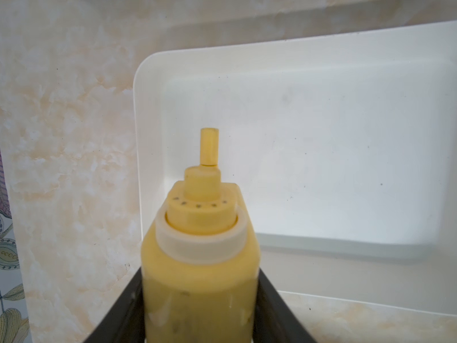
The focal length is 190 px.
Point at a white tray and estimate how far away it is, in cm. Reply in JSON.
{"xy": [344, 117], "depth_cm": 16.7}
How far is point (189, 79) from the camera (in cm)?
19.0
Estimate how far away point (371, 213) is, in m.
0.17
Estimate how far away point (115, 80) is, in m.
0.21
